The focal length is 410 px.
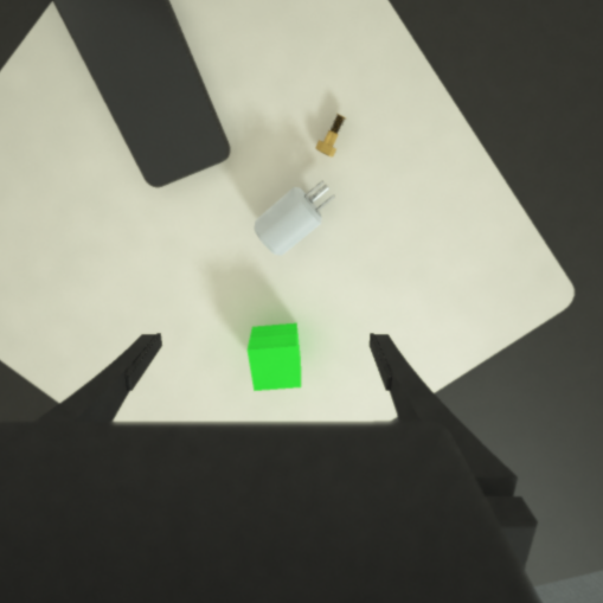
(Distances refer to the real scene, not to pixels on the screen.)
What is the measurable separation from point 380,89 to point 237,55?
0.100 metres

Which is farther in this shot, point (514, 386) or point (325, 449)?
point (514, 386)

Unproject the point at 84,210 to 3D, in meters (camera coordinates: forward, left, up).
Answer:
(0.313, 0.168, 0.071)

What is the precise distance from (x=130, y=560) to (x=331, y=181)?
0.972 feet

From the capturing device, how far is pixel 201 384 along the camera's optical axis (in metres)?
0.381

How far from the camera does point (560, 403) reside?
0.393 m

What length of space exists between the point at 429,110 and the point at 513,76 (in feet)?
0.193

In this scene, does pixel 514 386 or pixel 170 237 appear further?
pixel 514 386

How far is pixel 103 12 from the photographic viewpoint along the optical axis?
0.254m

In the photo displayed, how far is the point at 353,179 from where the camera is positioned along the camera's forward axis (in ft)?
1.002

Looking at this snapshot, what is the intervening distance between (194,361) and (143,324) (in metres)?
0.056

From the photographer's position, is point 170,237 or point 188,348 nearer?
point 170,237

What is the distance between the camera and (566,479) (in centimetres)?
43.5

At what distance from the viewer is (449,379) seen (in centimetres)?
38.1

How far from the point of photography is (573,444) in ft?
1.362

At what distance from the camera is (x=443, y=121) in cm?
28.9

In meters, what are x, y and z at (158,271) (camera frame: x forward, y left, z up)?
(0.334, 0.118, 0.025)

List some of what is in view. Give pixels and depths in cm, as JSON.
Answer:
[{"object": "bolt", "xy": [331, 138], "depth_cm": 28.4}, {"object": "block", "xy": [275, 357], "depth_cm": 32.3}, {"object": "phone", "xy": [141, 68], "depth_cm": 26.7}, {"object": "plug", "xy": [290, 219], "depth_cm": 28.1}]
